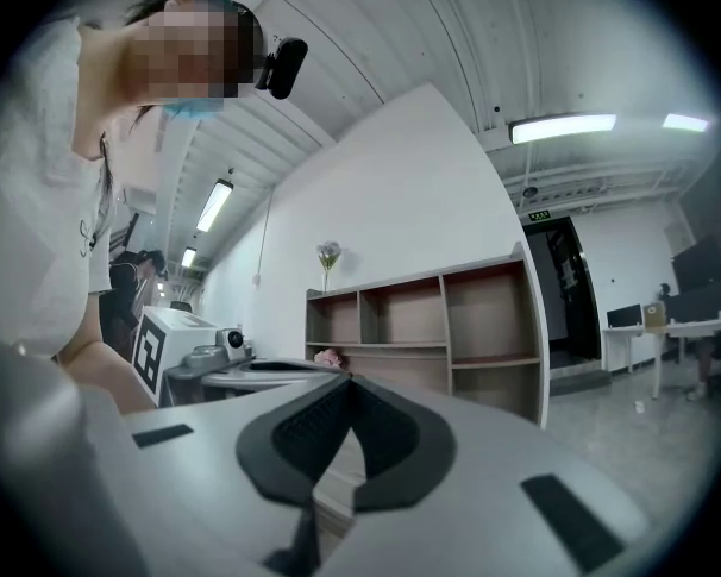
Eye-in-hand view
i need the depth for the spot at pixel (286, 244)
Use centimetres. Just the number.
141.7
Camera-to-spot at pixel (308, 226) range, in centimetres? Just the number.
127.5
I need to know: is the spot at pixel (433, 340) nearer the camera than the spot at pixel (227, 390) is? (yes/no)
no
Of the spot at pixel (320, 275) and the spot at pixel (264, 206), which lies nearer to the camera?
spot at pixel (320, 275)
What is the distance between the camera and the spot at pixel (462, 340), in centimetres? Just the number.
56.6
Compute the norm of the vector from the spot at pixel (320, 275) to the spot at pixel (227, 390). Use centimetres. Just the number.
100.8
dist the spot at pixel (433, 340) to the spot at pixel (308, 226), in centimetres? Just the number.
113.5
